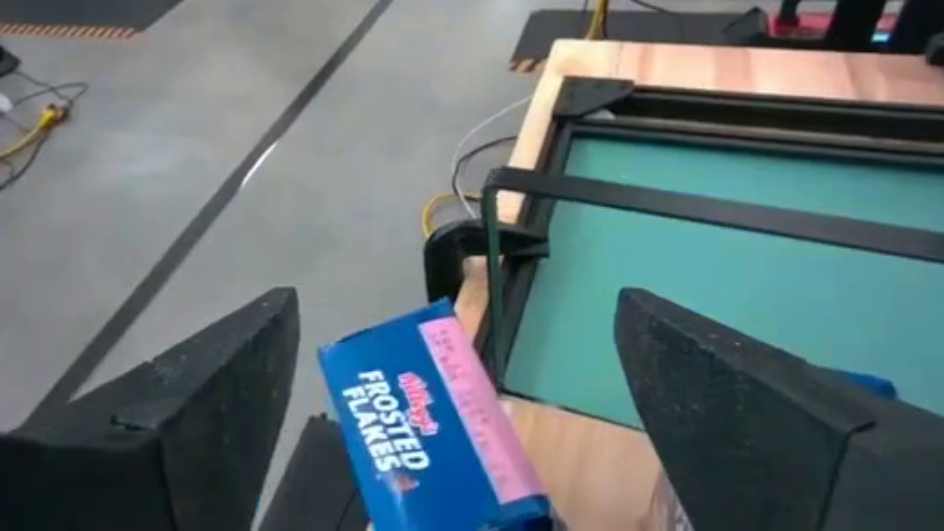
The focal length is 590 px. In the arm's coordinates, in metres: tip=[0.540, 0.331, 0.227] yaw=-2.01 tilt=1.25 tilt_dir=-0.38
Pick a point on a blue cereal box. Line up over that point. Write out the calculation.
Blue cereal box: pixel (446, 479)
Going straight down, the gripper lands at: (482, 442)
Offset right in the image: about -0.009 m
Offset up in the image: about -0.007 m
Image right, in the arm's axes = (cos(yaw), sin(yaw)) = (cos(-2.01), sin(-2.01)) = (-0.425, -0.905)
Image up, in the arm's axes = (-sin(yaw), cos(yaw)) = (0.905, -0.425)
Move = offset right * image right + offset up * image up = -0.009 * (-0.425, -0.905) + (-0.007) * (0.905, -0.425) = (-0.003, 0.011) m
New position = tip + move = (0.540, 0.331) + (-0.003, 0.011) = (0.537, 0.342) m
Distance to move = sqrt((-0.003)^2 + 0.011^2) = 0.011 m
Lined up before the move (within 0.02 m)? 0.011 < 0.02, so yes
